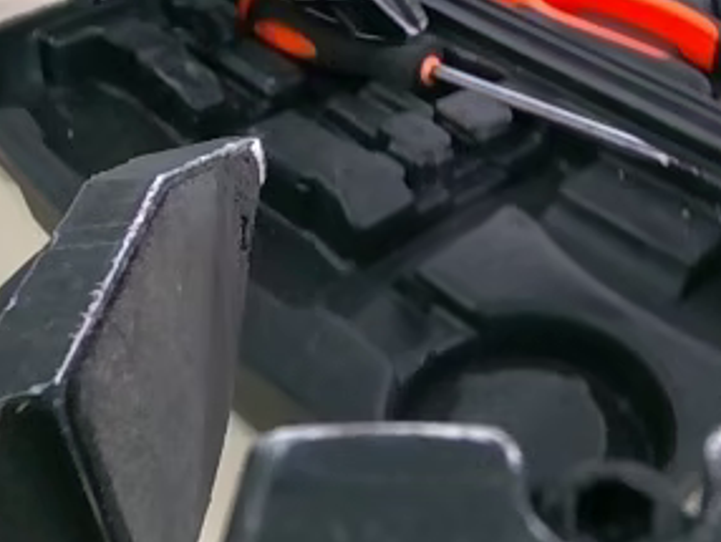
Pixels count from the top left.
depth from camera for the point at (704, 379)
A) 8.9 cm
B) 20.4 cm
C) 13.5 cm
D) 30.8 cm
B)
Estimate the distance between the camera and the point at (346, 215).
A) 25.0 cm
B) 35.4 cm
A)
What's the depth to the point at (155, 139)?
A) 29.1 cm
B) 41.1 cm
A)
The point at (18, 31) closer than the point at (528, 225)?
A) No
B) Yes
A)
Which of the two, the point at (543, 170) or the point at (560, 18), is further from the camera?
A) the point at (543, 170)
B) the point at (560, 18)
B)
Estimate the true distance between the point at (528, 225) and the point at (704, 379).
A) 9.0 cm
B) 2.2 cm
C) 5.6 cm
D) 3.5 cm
C)
